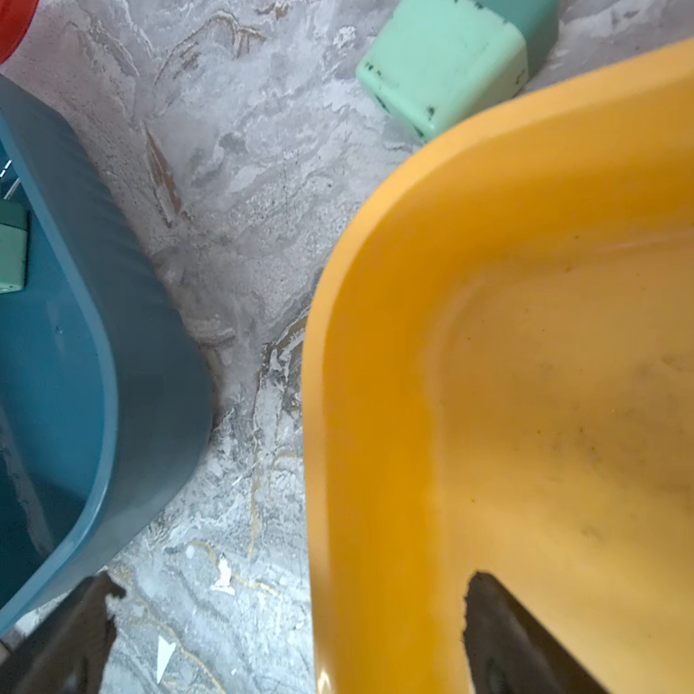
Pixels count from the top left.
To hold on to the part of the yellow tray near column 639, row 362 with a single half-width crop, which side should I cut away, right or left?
left
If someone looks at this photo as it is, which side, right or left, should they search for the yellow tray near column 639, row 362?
right
